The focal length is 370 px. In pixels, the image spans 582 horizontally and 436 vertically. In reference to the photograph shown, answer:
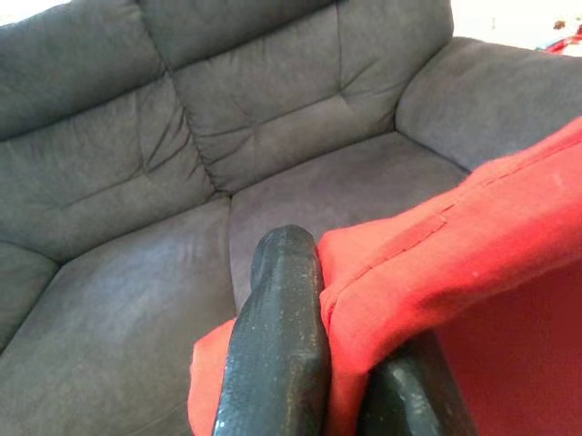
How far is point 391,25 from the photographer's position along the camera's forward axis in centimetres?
81.8

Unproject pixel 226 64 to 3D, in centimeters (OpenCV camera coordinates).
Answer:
(-14.9, -34.5, 83.0)

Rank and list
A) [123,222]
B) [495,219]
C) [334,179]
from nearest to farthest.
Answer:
1. [495,219]
2. [334,179]
3. [123,222]

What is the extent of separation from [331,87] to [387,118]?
0.15 meters

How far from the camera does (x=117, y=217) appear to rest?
0.88 metres

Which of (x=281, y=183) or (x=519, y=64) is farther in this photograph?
(x=281, y=183)

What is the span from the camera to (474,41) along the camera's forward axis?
0.84 meters

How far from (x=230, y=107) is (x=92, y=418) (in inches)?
25.53

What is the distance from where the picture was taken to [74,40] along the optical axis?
2.537ft

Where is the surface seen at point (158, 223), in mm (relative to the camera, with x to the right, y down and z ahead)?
(-324, 17, 887)

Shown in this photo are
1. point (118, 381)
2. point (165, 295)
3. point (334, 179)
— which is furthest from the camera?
point (334, 179)

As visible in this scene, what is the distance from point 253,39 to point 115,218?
1.734 ft

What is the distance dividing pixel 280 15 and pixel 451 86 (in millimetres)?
394

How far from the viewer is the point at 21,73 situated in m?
0.78

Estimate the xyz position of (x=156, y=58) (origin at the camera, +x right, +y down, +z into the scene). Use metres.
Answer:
(-0.306, -0.356, 0.825)

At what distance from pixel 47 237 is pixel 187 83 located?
503 mm

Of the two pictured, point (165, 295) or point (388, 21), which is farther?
point (388, 21)

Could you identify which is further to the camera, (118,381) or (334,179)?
(334,179)

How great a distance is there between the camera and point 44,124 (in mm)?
846

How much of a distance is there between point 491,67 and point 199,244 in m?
0.65

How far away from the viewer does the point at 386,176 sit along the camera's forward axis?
696 mm

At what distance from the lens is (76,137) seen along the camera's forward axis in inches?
33.44

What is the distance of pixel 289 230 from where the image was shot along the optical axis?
92 mm
